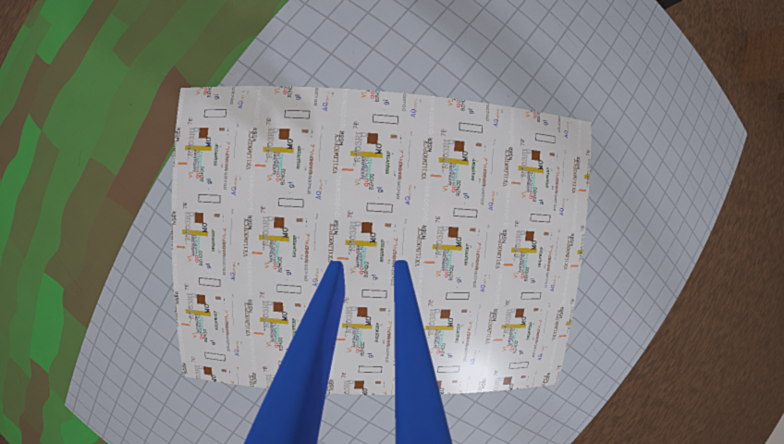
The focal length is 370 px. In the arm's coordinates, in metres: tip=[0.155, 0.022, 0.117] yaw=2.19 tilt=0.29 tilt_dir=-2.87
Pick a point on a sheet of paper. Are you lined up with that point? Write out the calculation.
Sheet of paper: at (367, 210)
Spot straight below the gripper: (363, 241)
Gap right in the image ≈ 0.003 m
Gap up in the image ≈ 0.020 m
Image right, in the arm's axes = (cos(yaw), sin(yaw)) = (cos(2.19), sin(2.19)) = (-0.580, 0.814)
Image up, in the arm's axes = (-sin(yaw), cos(yaw)) = (-0.814, -0.580)
Move = gap right * image right + gap up * image up = 0.003 * (-0.580, 0.814) + 0.020 * (-0.814, -0.580) = (-0.018, -0.009) m
Goal = tip + move = (0.155, 0.022) + (-0.018, -0.009) = (0.137, 0.013) m
Distance to move = sqrt((-0.018)^2 + (-0.009)^2) = 0.02012 m
Lined up (within 0.02 m)? 0.02012 >= 0.02, so no
